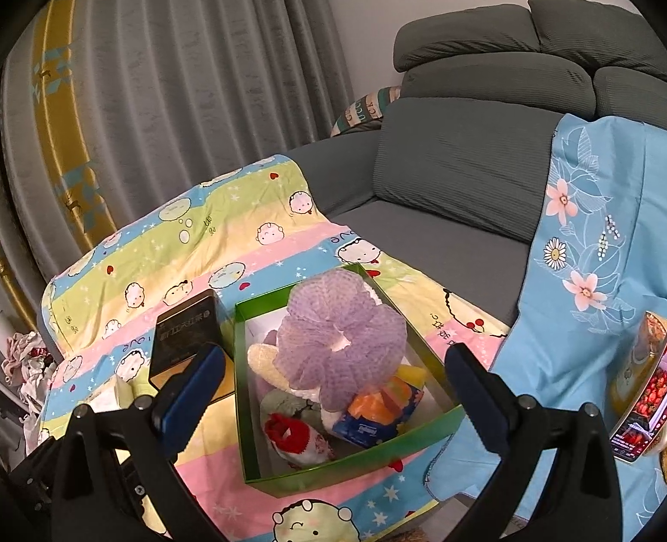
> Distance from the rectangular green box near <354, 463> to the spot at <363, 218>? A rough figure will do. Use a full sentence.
The distance from the spot at <363, 218> to the rectangular green box near <354, 463> is 64 centimeters.
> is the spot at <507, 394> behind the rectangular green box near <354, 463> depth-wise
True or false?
false
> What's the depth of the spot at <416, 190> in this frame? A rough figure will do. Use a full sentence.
The camera is separated from the spot at <416, 190> by 67 centimeters.
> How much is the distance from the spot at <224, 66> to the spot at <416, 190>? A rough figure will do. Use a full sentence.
The Euclidean distance from the spot at <224, 66> to the spot at <416, 190> measures 101 centimeters.
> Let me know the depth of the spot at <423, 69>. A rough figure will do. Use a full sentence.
Along the camera's viewing axis, the spot at <423, 69> is 67 centimeters out.
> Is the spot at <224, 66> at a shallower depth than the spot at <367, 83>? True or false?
true
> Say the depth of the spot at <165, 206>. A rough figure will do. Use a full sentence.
The spot at <165, 206> lies at roughly 68 centimeters from the camera.
